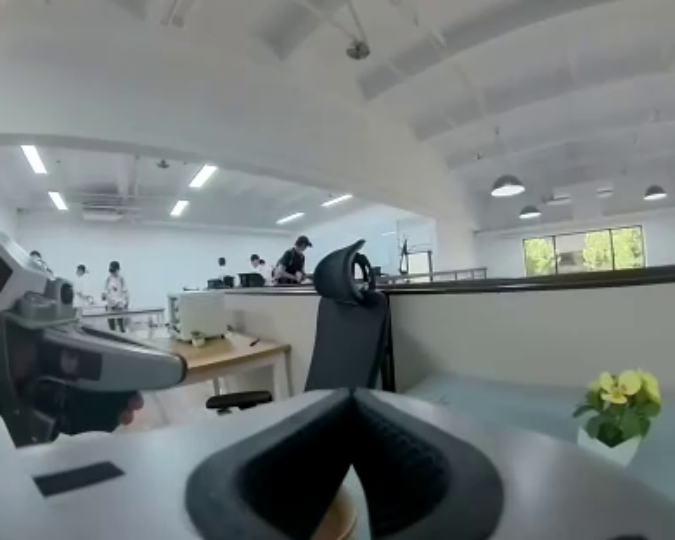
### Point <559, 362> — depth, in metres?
0.461 metres

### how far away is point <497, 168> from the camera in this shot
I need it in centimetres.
448.8 centimetres

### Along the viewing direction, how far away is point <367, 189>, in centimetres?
364.3 centimetres

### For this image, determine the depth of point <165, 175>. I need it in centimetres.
403.0 centimetres

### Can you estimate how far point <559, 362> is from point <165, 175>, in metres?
5.358 metres

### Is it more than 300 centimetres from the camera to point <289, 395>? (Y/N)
N

